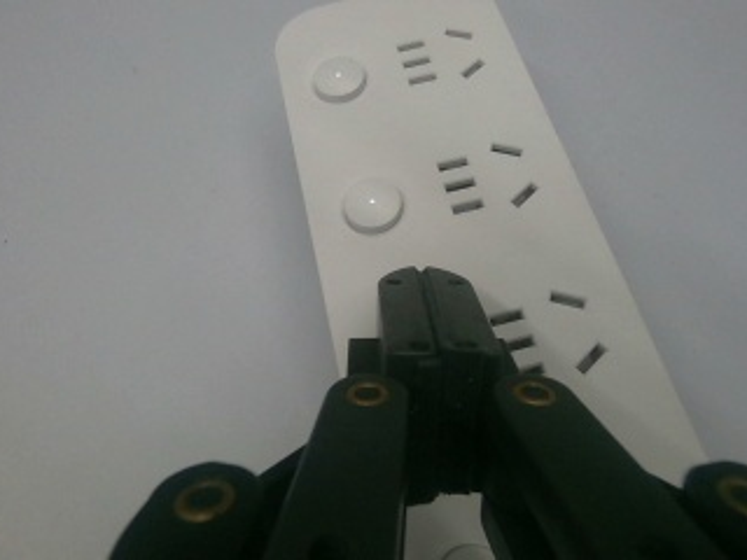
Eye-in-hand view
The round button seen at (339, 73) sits 14.0 cm from the camera.
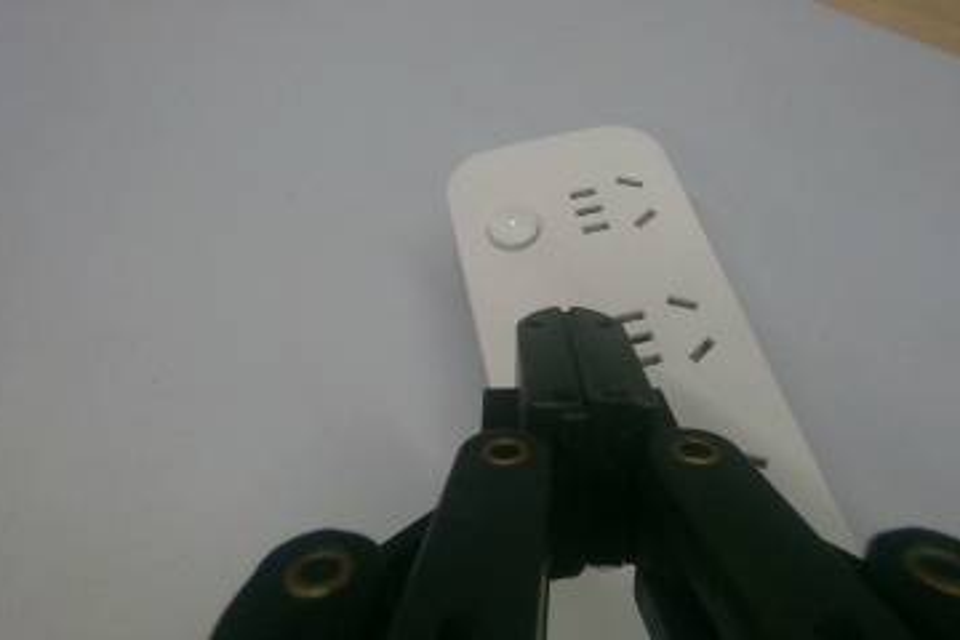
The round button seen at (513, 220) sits 16.2 cm from the camera.
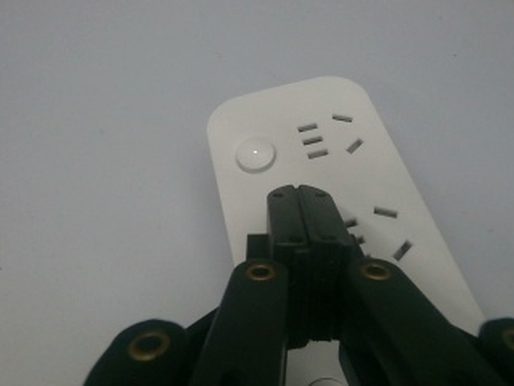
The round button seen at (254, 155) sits 12.9 cm from the camera.
